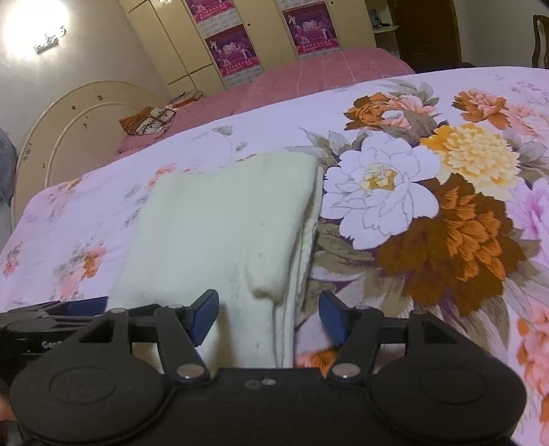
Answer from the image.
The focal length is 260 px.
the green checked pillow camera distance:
Can't see any green checked pillow.
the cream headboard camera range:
1305 millimeters.
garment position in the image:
column 212, row 226
